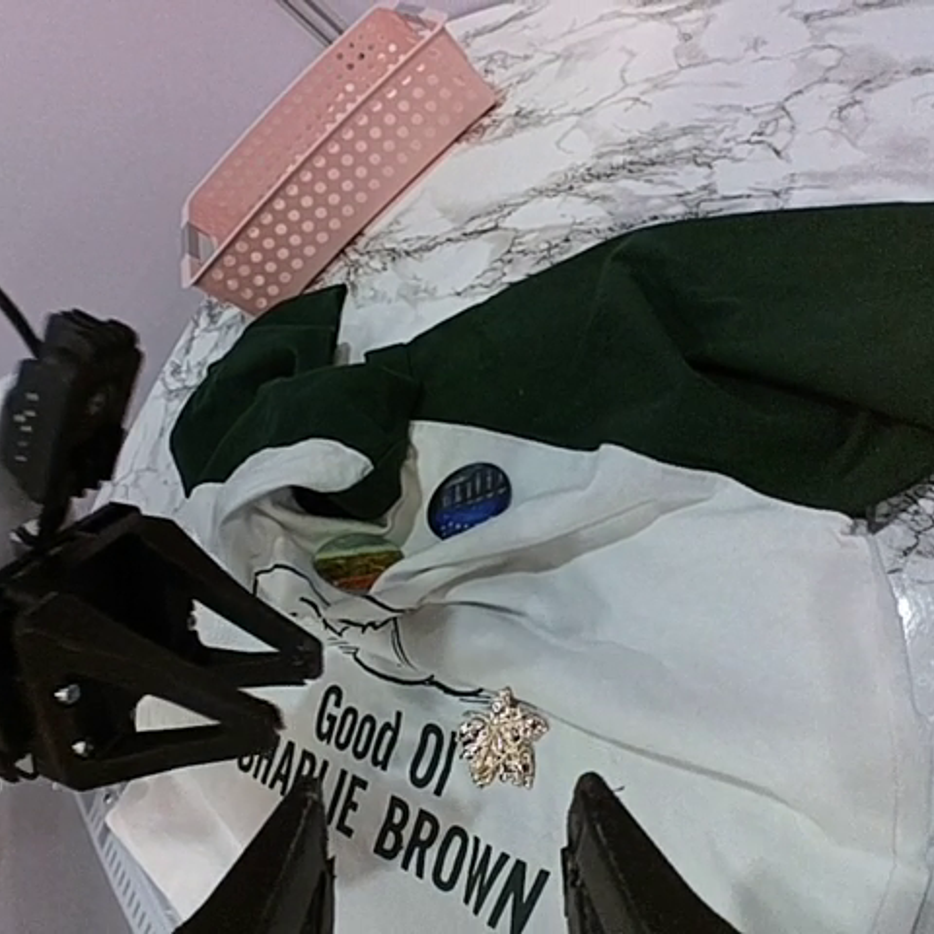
The round blue badge at (477,491) — left of the gripper or not?
Answer: nope
Fingertips: closer than 7 cm to the sparkling jewelled brooch?
Answer: nope
In the approach direction, what's the distance between the fingertips and the round blue badge at (477,491)?
Answer: 21.6 cm
